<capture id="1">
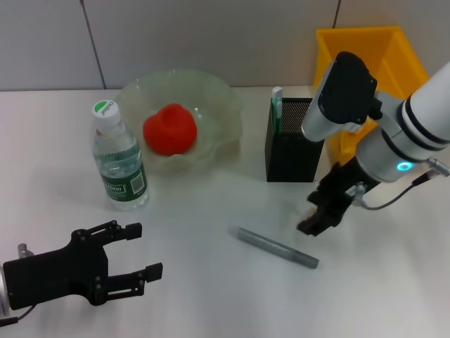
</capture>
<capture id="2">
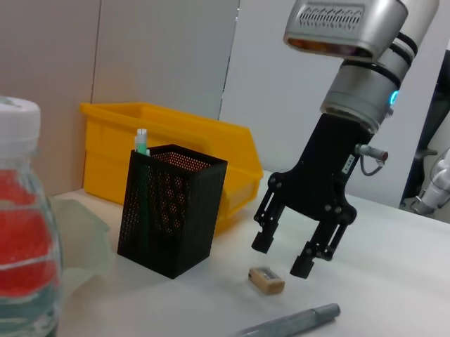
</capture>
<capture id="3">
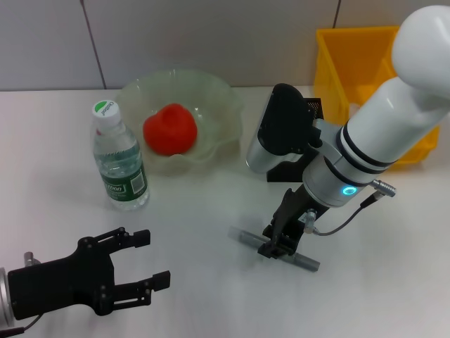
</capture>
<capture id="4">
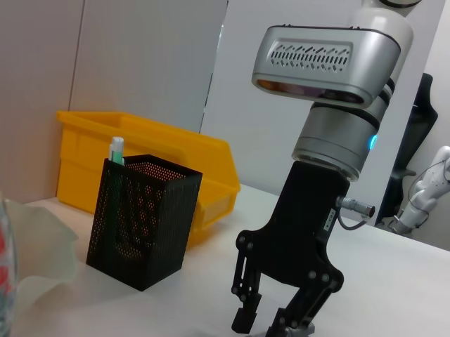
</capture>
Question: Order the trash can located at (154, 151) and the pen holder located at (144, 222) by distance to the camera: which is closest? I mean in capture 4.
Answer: Going with the pen holder.

